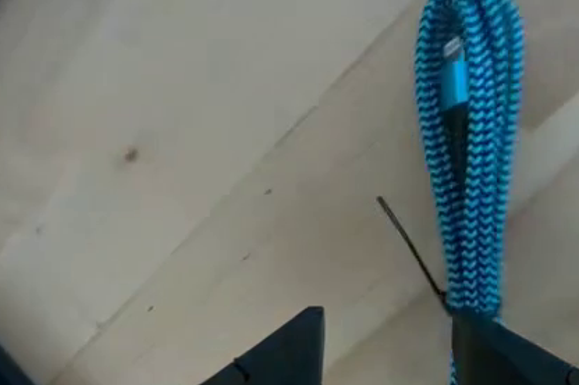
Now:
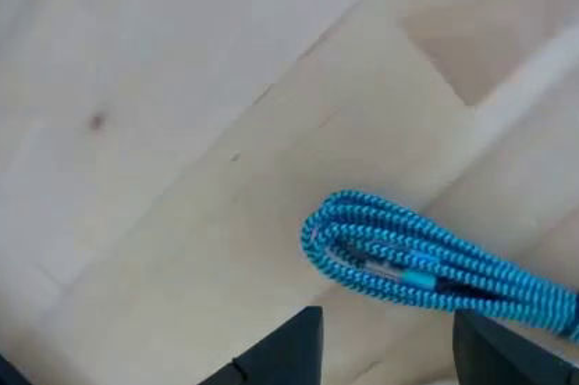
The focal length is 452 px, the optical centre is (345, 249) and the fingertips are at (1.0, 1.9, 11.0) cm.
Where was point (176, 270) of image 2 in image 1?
[210, 307]
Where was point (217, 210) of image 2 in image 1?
[252, 245]
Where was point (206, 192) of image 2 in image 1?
[240, 226]
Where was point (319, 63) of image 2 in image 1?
[355, 87]
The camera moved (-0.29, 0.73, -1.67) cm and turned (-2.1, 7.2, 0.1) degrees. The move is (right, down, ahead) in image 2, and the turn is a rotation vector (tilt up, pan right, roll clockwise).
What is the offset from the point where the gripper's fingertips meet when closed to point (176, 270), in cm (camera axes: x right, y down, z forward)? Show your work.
Same point in image 1: (210, 307)
Lens distortion: small
Without the rotation = (210, 307) rotated by (2.1, -7.2, -0.1) degrees = (146, 293)
Disparity in x = 146 − 176 = -30 px
Pixels from centre = 146 − 345 = -199 px
Depth = (focal length × move right − pixels from centre × move ahead) / disparity = (452 × (-0.29) − (-199) × (-1.67)) / (-30) = (-131.08 − 332.33) / (-30) = -463.41 / (-30) = 15.4 cm
Right of the camera = (x − centre x) × depth / focal length = (176 − 345) × 15.4 / 452 = -5.8 cm
Down from the camera = (y − centre y) × depth / focal length = (270 − 249) × 15.4 / 452 = 0.7 cm
Offset = (right, down, depth) − fingertips = (-5.8, 0.7, 15.4) − (1.0, 1.9, 11.0) = (-6.8, -1.2, 4.4) cm
Between the fingers? no
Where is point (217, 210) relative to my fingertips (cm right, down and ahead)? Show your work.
Same point in image 1: (252, 245)
Lens distortion: small
Without the rotation = (252, 245) rotated by (2.1, -7.2, -0.1) degrees = (191, 228)
Disparity in x = 191 − 217 = -26 px
Pixels from centre = 191 − 345 = -154 px
Depth = (focal length × move right − pixels from centre × move ahead) / disparity = (452 × (-0.29) − (-154) × (-1.67)) / (-26) = (-131.08 − 257.18) / (-26) = -388.26 / (-26) = 14.9 cm
Right of the camera = (x − centre x) × depth / focal length = (217 − 345) × 14.9 / 452 = -4.2 cm
Down from the camera = (y − centre y) × depth / focal length = (210 − 249) × 14.9 / 452 = -1.3 cm
Offset = (right, down, depth) − fingertips = (-4.2, -1.3, 14.9) − (1.0, 1.9, 11.0) = (-5.2, -3.2, 3.9) cm
Between the fingers? no
